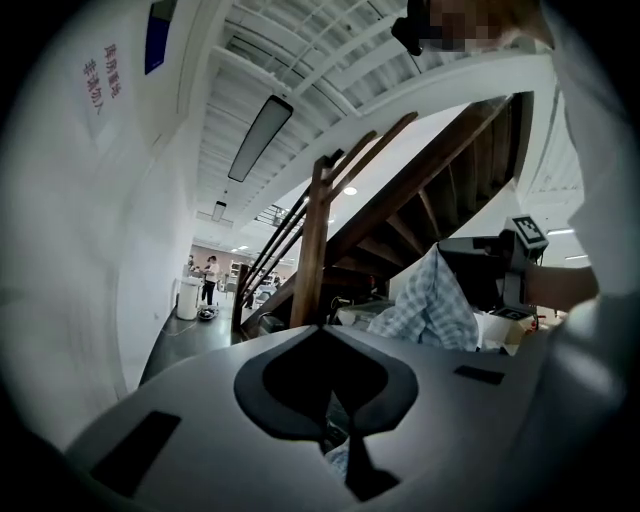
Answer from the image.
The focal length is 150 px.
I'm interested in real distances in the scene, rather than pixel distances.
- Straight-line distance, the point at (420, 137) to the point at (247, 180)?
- 234 cm
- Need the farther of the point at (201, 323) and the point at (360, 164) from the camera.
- the point at (201, 323)
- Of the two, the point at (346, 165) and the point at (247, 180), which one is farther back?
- the point at (247, 180)
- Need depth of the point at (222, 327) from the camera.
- 243 cm
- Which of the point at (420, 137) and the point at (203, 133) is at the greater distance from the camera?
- the point at (203, 133)
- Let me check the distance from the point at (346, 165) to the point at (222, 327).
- 323 cm
